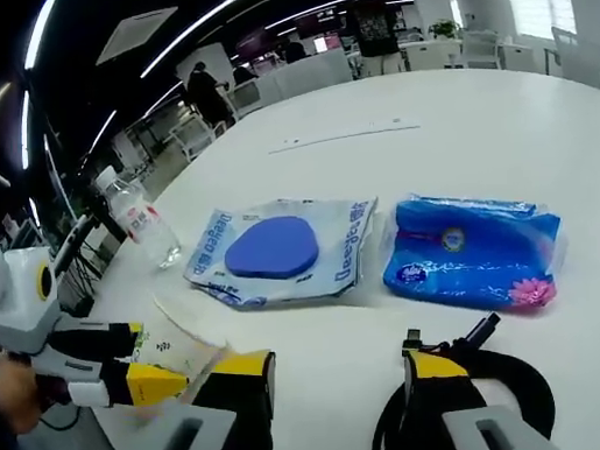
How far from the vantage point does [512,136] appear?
234 millimetres

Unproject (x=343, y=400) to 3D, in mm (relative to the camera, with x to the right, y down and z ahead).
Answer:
(23, 107, 120)

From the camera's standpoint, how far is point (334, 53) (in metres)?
0.90

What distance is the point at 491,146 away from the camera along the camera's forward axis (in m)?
0.24

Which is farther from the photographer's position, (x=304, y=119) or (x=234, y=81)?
(x=234, y=81)

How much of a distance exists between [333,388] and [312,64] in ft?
3.83

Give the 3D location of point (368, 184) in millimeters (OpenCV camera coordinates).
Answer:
(77, -47, 270)

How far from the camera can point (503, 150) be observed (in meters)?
0.22

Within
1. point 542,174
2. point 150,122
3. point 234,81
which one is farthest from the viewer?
point 150,122

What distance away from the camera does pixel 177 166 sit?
417.4 centimetres

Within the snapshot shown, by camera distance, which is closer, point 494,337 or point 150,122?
point 494,337

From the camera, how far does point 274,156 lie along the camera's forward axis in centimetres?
45.8

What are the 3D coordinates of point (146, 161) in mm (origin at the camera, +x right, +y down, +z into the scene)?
(-3355, -1413, 4413)

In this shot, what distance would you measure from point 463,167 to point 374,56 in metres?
2.56

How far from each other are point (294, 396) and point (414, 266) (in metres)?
0.12

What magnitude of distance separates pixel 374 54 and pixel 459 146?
244.6 cm

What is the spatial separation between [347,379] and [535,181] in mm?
268

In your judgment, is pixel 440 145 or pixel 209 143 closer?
pixel 440 145

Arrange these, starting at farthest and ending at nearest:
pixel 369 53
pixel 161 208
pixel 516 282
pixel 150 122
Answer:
1. pixel 150 122
2. pixel 369 53
3. pixel 161 208
4. pixel 516 282

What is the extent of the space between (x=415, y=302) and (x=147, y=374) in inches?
7.47

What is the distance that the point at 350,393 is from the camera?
122 millimetres

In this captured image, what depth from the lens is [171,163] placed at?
4.21 metres

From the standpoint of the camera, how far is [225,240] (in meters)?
0.28
